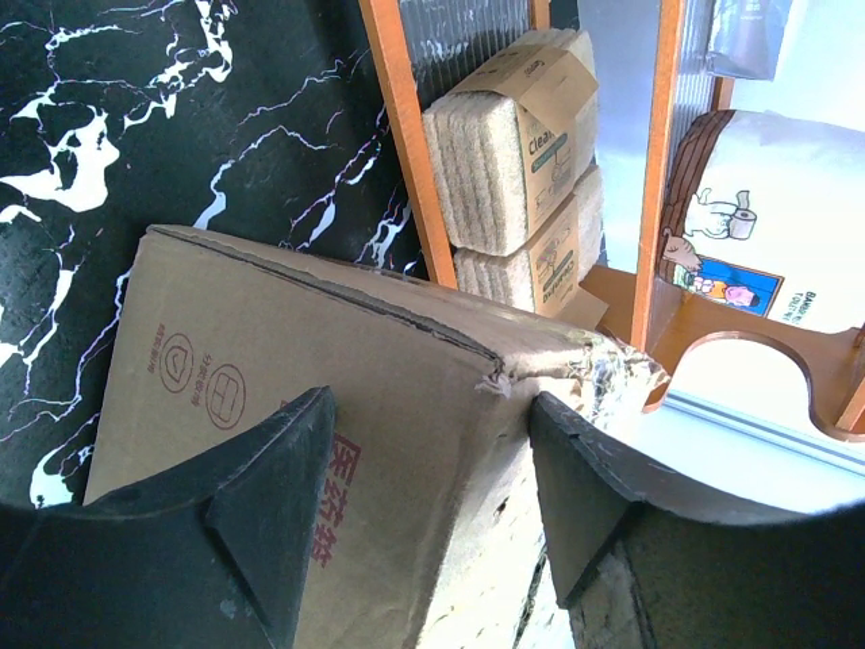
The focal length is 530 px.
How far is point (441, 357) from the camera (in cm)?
13.4
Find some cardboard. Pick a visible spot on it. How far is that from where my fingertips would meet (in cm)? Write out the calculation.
Where the fingertips would meet: pixel (427, 397), depth ≈ 14.9 cm
Cardboard: pixel (550, 87), depth ≈ 31.9 cm
Forward = object depth - fingertip depth = 31.9 - 14.9 = 17.0 cm
Right of the fingertips ≈ 7.3 cm
Down from the fingertips ≈ -16.7 cm
Distance = √(forward² + right² + down²) = √(17.0² + 7.3² + (-16.7)²) = 24.9 cm
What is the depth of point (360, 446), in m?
0.146
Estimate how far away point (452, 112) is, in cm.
30.6
